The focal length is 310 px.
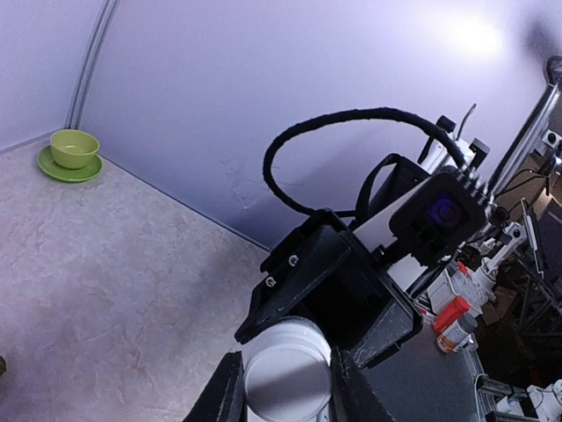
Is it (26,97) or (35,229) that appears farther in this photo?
(26,97)

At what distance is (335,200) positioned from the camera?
0.70m

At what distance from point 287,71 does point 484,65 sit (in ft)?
1.44

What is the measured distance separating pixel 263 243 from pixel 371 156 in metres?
0.34

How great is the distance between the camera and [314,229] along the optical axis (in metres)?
0.19

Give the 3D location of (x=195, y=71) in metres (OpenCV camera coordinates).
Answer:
(-0.194, -0.313, 0.630)

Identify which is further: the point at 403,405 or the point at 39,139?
the point at 39,139

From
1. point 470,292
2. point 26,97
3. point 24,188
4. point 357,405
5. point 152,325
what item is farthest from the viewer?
point 470,292

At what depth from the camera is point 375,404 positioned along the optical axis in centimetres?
6.2

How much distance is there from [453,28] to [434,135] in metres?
0.57

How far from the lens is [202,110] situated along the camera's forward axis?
0.66m

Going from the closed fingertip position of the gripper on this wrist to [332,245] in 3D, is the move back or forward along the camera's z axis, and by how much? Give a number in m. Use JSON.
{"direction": "forward", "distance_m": 0.066}

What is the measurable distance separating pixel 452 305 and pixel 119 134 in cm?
97.9

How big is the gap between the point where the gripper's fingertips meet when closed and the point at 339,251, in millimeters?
77

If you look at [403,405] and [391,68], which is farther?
[391,68]

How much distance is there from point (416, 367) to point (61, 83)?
1052 mm

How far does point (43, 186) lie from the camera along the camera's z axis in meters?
0.47

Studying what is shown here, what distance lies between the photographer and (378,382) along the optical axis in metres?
0.49

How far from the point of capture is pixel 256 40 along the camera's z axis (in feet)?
1.93

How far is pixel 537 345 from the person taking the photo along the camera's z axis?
2.33 meters

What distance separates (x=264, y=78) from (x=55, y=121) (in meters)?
0.55

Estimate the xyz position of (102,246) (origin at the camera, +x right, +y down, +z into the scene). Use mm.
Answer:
(-293, 57, 446)

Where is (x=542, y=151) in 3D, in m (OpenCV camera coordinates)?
(0.615, -0.141, 0.543)

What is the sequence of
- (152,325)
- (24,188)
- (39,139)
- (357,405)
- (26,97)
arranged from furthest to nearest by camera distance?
(39,139) → (26,97) → (24,188) → (152,325) → (357,405)

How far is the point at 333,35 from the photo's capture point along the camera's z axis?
0.56 m

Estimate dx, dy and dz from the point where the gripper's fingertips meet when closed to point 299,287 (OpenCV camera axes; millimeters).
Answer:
(6, -17, 40)

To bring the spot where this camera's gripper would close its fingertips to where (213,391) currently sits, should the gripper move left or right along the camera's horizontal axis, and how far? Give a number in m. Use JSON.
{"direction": "left", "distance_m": 0.019}
